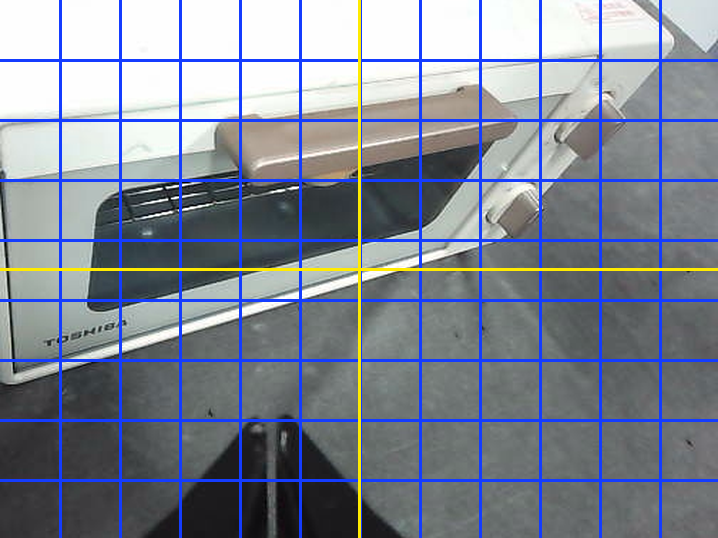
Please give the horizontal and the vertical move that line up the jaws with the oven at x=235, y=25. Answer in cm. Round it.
left 1, then up 8
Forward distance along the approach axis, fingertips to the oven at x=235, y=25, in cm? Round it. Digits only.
15
